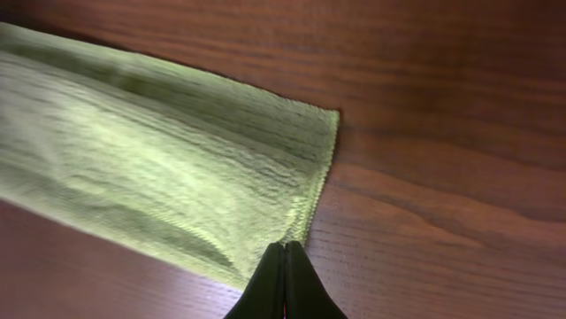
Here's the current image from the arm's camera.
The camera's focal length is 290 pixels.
1. fingertips to the cloth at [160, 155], forward component along the tool axis only (centimetres)? Roughly is fine.
10
2. For the next grasp on the cloth, shift left or shift right?
left
